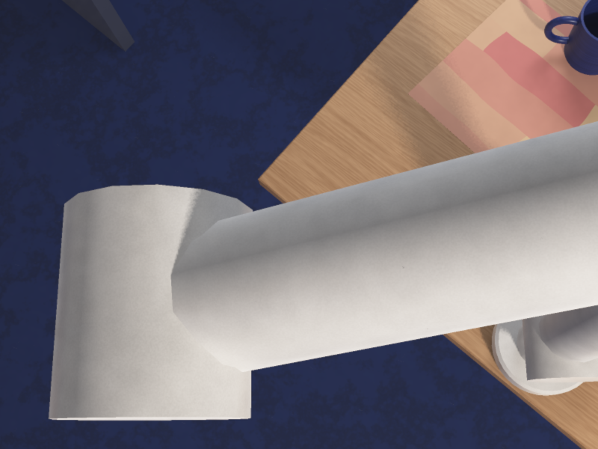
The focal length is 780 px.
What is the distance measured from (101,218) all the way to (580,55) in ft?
2.809

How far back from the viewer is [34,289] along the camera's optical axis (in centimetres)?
205.1

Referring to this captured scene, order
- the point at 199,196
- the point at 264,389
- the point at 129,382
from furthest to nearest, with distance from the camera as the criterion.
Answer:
the point at 264,389 > the point at 199,196 > the point at 129,382

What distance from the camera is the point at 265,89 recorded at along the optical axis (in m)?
2.137

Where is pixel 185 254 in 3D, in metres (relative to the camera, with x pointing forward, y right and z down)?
(0.349, -0.051, 0.014)

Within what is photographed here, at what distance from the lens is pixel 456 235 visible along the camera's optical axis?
11.88 inches

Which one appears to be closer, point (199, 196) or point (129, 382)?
point (129, 382)

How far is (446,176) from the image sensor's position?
1.031 feet

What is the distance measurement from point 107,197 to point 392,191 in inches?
5.13

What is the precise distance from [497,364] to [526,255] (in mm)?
719

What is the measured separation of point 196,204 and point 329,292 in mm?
80

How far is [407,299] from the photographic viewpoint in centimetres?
31.2

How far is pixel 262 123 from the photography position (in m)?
2.112

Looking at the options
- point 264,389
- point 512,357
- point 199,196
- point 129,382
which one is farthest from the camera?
point 264,389

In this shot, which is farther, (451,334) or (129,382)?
(451,334)

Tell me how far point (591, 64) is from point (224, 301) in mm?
861

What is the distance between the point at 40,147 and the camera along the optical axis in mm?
2154

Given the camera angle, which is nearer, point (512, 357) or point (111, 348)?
point (111, 348)

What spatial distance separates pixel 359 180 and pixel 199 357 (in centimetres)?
74.0

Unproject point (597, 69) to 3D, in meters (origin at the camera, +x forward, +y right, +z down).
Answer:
(1.051, 0.403, -0.210)

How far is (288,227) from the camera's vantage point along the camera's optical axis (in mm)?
333

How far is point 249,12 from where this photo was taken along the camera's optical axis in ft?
7.224

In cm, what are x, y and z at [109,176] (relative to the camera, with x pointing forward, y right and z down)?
(211.3, -51.5, -12.9)
